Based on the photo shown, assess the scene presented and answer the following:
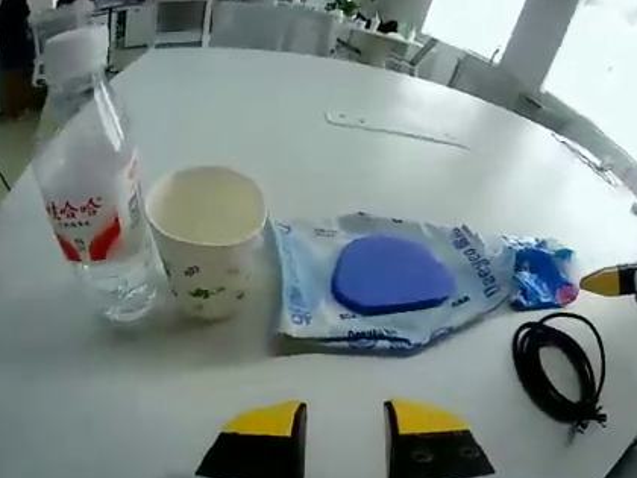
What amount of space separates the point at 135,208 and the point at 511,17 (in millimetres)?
3902

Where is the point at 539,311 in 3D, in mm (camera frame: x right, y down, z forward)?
(230, 73, 271)

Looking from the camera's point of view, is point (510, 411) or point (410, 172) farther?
point (410, 172)

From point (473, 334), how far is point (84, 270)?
0.937 feet

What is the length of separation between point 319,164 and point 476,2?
13.561ft

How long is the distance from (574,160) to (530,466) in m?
1.276

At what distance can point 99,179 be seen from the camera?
0.387 feet

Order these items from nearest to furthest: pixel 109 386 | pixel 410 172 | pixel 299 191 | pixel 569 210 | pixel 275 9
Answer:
pixel 109 386, pixel 299 191, pixel 410 172, pixel 569 210, pixel 275 9

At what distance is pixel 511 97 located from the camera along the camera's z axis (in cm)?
175.7

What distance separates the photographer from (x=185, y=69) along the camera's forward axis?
631 millimetres

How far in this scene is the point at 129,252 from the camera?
0.155m

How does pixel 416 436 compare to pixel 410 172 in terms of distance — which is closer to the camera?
pixel 416 436

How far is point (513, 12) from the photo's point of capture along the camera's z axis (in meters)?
2.329

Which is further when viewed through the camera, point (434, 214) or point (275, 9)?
point (275, 9)

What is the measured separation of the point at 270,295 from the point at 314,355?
0.056 metres

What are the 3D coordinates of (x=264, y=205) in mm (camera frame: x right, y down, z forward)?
(-30, -18, 174)

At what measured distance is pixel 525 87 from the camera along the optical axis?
2.285m

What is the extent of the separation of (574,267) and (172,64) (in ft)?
2.959

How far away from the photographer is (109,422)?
0.136 m

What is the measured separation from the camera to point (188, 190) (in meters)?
0.191

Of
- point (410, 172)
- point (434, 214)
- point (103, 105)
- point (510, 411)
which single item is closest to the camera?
point (103, 105)

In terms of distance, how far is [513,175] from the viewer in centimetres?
54.2

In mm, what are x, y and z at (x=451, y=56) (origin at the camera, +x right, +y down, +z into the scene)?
(1545, -2256, 3204)
